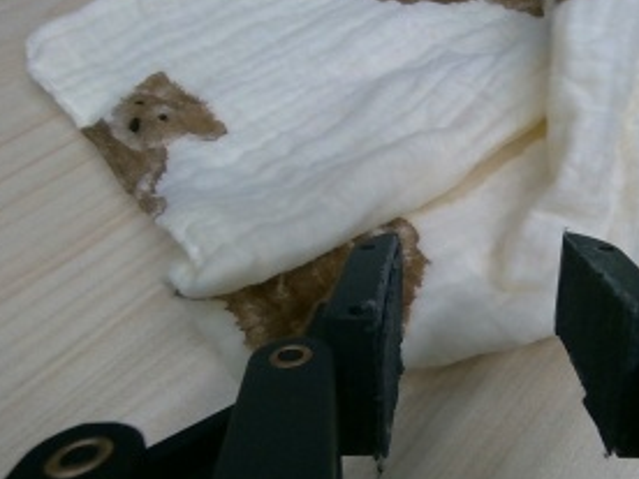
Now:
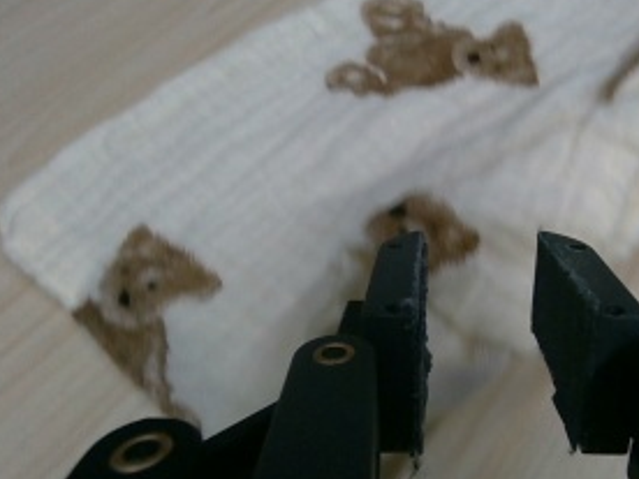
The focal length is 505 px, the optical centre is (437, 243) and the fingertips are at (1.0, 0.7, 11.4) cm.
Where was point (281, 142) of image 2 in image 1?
[302, 27]
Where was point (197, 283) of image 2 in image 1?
[205, 126]
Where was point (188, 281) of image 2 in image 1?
[197, 122]
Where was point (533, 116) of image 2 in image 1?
[537, 42]
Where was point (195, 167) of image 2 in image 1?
[219, 35]
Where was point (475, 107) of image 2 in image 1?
[485, 25]
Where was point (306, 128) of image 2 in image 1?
[328, 18]
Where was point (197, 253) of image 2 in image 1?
[210, 103]
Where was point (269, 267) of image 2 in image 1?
[273, 124]
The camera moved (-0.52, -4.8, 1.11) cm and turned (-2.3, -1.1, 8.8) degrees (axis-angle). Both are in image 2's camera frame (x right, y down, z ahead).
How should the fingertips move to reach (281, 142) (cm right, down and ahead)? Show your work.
Same point in image 1: (302, 27)
Lens distortion: small
With the camera's turn undone = (302, 27) rotated by (2.3, 1.1, -8.8) degrees = (277, 27)
Parallax in y = 27 - 142 = -115 px
Pixels from centre = 27 - 243 = -216 px
Depth = (focal length × move down - pixels from centre × move ahead) / parallax = (505 × (-4.8) - (-216) × 1.11) / (-115) = (-2424 - (-239.76)) / (-115) = -2184.24 / (-115) = 19.0 cm
Right of the camera = (x - centre x) × depth / focal length = (281 - 437) × 19.0 / 505 = -5.9 cm
Down from the camera = (y - centre y) × depth / focal length = (142 - 243) × 19.0 / 505 = -3.8 cm
Offset = (right, down, depth) - fingertips = (-5.9, -3.8, 19.0) - (1.0, 0.7, 11.4) = (-6.9, -4.5, 7.6) cm
Would the fingertips close on that exact spot? no
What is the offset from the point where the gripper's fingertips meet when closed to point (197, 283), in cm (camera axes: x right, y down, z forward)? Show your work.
Same point in image 1: (205, 126)
Lens distortion: small
With the camera's turn undone = (205, 126) rotated by (2.3, 1.1, -8.8) degrees = (198, 142)
Parallax in y = 142 - 283 = -141 px
Pixels from centre = 142 - 243 = -101 px
Depth = (focal length × move down - pixels from centre × move ahead) / parallax = (505 × (-4.8) - (-101) × 1.11) / (-141) = (-2424 - (-112.11)) / (-141) = -2311.89 / (-141) = 16.4 cm
Right of the camera = (x - centre x) × depth / focal length = (197 - 437) × 16.4 / 505 = -7.8 cm
Down from the camera = (y - centre y) × depth / focal length = (283 - 243) × 16.4 / 505 = 1.3 cm
Offset = (right, down, depth) - fingertips = (-7.8, 1.3, 16.4) - (1.0, 0.7, 11.4) = (-8.8, 0.6, 5.0) cm
Would the fingertips close on that exact spot? no
